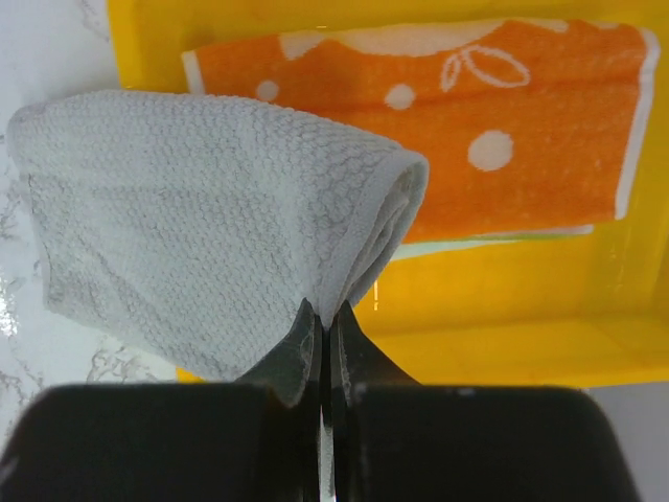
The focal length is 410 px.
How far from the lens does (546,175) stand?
9.58 inches

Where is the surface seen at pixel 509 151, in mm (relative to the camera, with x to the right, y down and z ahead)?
(103, -59, 237)

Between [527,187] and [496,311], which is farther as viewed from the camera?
[496,311]

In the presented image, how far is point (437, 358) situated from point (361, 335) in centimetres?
20.3

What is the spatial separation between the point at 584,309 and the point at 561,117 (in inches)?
6.68

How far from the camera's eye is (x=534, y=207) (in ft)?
0.809

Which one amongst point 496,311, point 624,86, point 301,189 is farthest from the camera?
point 496,311

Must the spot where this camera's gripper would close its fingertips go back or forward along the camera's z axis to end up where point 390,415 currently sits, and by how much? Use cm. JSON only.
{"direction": "back", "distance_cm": 11.6}

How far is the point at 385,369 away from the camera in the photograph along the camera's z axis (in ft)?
0.276

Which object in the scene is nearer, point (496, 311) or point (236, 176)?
point (236, 176)

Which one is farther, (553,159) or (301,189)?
(553,159)

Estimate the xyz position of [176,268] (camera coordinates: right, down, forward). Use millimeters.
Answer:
(-75, 8, 195)

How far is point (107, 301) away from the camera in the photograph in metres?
0.239

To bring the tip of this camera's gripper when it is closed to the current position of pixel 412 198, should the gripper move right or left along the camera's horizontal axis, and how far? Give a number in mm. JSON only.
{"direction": "right", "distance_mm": 30}

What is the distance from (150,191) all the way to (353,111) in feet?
0.372

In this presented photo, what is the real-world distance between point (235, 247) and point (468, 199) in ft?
0.479

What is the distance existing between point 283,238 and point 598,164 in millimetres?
198

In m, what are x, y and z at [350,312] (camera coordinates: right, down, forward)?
(0.006, 0.019, 0.128)

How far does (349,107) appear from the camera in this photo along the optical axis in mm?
222

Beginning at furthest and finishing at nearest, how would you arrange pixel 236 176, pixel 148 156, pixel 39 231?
1. pixel 39 231
2. pixel 148 156
3. pixel 236 176

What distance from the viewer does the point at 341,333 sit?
4.26 inches

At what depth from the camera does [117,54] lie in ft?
0.608

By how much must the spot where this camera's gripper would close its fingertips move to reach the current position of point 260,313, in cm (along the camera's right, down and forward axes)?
(-2.8, 0.5, 2.3)

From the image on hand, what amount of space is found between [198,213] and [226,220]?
17 mm

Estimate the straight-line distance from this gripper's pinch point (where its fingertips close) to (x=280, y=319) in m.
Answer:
0.026

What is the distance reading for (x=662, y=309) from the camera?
1.031ft

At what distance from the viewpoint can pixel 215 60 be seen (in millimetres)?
203
